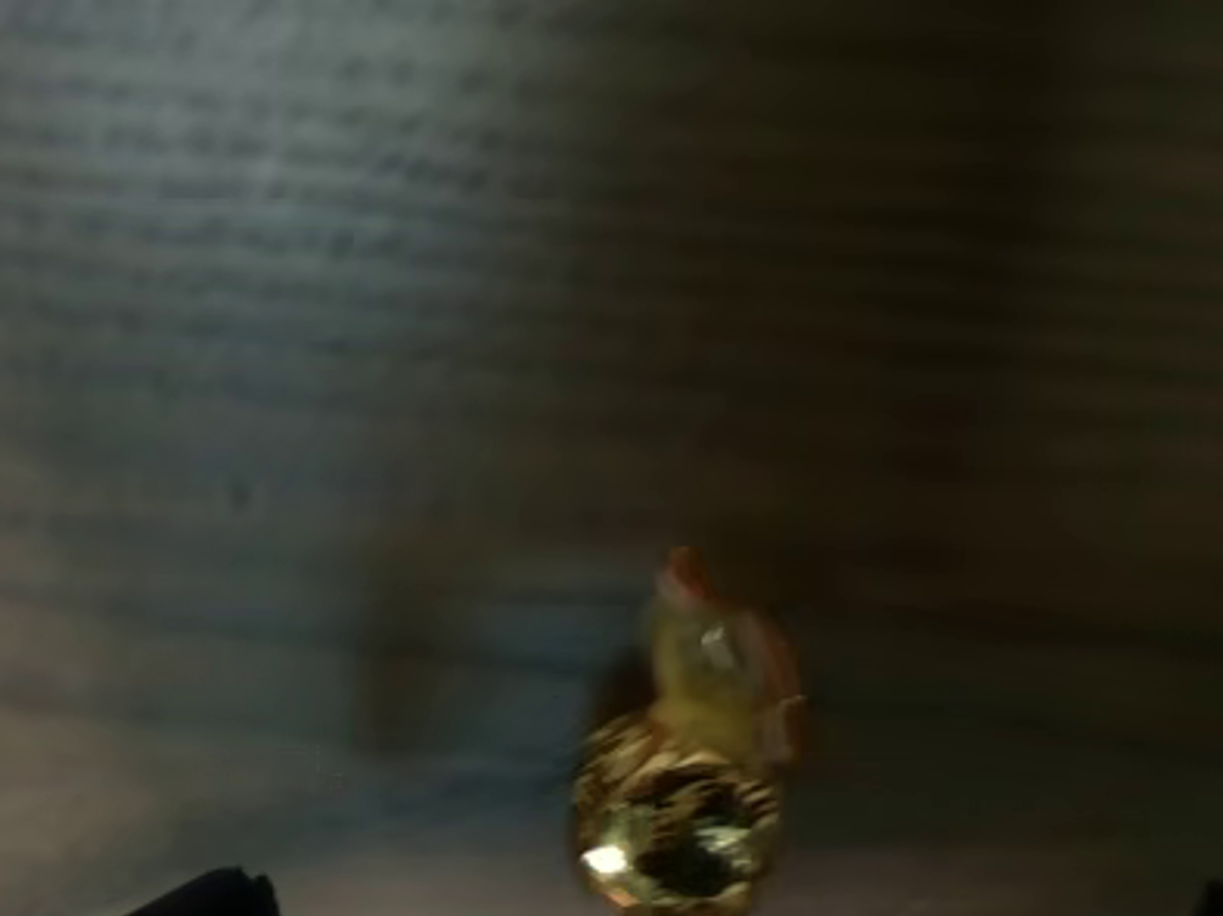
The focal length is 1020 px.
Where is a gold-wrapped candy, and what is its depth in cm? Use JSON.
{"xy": [684, 815], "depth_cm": 10.1}
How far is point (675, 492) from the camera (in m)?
0.103
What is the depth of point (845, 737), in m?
0.115
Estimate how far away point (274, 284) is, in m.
0.093
